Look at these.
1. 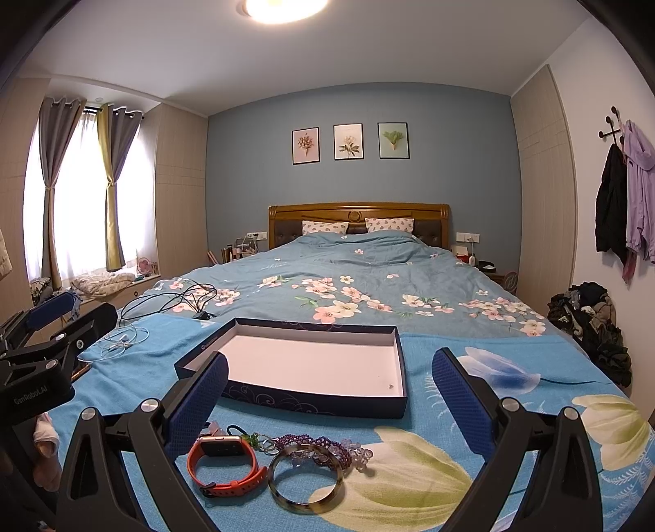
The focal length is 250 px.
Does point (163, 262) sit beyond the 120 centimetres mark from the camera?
Yep.
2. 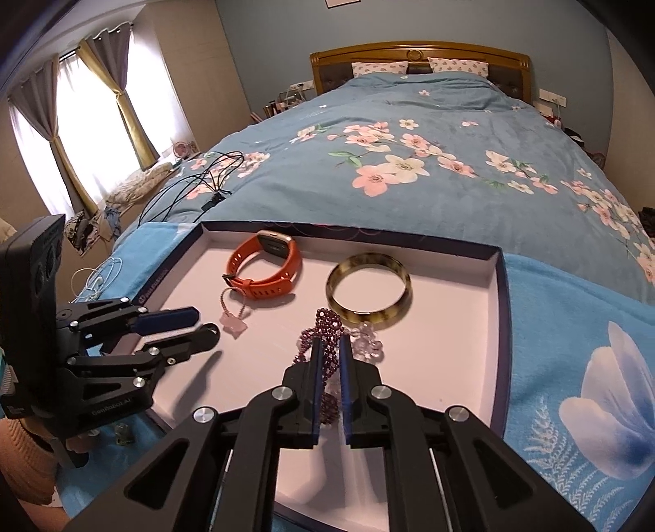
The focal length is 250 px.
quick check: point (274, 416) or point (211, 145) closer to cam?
Point (274, 416).
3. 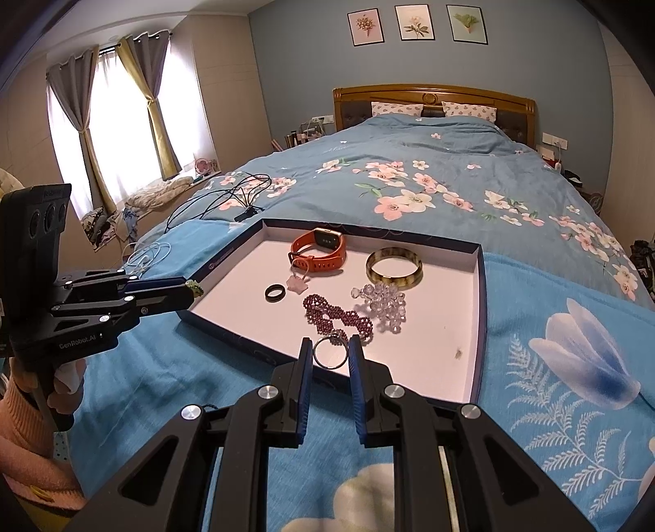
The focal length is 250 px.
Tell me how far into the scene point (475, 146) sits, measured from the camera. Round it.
115 centimetres.
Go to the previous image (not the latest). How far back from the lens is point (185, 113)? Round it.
164 centimetres.
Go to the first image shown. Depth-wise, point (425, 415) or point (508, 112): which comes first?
Point (425, 415).
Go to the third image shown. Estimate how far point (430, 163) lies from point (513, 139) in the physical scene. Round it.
133 centimetres.
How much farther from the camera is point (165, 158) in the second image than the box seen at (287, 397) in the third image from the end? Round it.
165 centimetres.
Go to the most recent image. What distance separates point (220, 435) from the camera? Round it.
6 centimetres.
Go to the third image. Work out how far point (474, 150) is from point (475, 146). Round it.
7 centimetres.
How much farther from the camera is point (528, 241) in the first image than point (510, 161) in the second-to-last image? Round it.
138 centimetres.
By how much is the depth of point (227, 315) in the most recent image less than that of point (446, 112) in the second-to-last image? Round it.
54 centimetres.
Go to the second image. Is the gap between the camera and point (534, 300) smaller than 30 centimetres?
Yep.
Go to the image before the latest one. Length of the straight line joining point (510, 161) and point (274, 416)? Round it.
75 centimetres.
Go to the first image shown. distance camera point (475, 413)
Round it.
7 centimetres.
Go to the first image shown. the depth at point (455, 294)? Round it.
96 centimetres.
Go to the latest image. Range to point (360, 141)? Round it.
133 centimetres.
